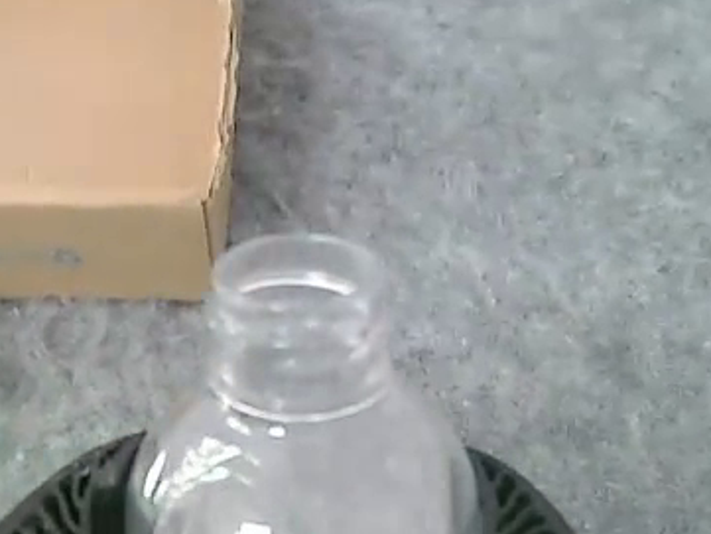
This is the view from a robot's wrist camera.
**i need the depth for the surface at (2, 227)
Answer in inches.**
Roughly 8.6 in.

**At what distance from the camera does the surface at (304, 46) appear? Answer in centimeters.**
Roughly 29.3 cm.

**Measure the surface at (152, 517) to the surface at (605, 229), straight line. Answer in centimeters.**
Roughly 18.4 cm.

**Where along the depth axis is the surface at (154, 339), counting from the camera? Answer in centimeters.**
Roughly 24.5 cm.

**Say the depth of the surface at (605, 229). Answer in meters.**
Roughly 0.262 m.

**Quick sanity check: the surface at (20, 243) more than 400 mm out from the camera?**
No.

